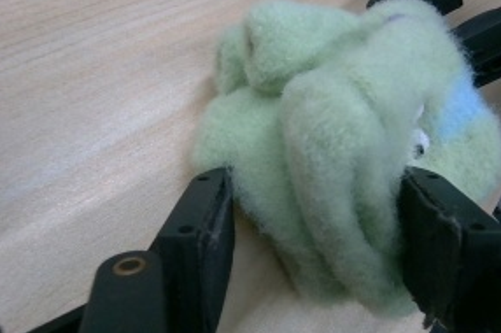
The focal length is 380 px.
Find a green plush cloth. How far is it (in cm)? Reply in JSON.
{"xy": [349, 104], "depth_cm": 8.9}
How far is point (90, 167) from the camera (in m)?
0.100
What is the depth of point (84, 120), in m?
0.103
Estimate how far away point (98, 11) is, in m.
0.117
